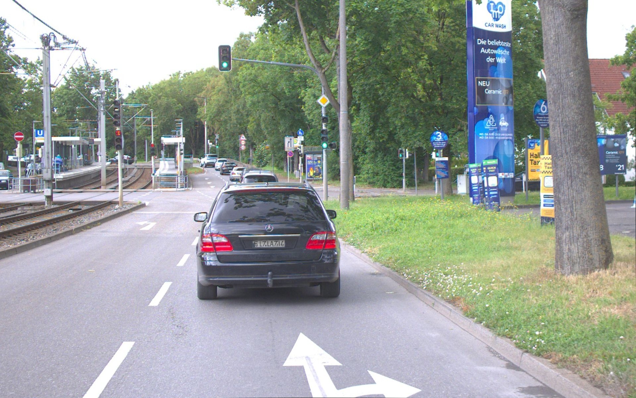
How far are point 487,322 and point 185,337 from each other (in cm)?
293

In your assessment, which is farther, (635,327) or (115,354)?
(115,354)

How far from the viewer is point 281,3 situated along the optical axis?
45128 mm

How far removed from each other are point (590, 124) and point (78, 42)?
4057 centimetres

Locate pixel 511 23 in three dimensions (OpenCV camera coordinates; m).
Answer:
(7.00, -6.08, 40.64)

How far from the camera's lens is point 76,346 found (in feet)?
34.5

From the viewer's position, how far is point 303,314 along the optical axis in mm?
12910

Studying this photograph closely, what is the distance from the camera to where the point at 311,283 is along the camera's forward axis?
42.5 ft

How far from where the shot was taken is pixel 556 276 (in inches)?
504

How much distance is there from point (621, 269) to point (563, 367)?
451 centimetres

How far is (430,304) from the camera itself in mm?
13567

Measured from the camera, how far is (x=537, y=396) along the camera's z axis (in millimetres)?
8154

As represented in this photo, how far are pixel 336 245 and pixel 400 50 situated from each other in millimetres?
29030

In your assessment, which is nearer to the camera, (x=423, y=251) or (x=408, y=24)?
(x=423, y=251)

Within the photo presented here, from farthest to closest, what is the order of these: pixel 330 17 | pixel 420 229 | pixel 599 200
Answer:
pixel 330 17
pixel 420 229
pixel 599 200

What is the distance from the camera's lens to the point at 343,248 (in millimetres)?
13071

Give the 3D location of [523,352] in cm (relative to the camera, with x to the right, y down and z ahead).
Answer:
(170, 128, 929)

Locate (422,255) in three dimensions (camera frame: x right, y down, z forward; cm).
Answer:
(170, 95, 1805)

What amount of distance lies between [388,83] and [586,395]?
4008 centimetres

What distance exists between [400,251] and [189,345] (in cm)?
886

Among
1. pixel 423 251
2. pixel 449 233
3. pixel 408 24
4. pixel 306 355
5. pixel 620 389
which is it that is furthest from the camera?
pixel 408 24

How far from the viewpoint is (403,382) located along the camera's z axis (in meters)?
8.68

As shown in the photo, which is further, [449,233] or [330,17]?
[330,17]
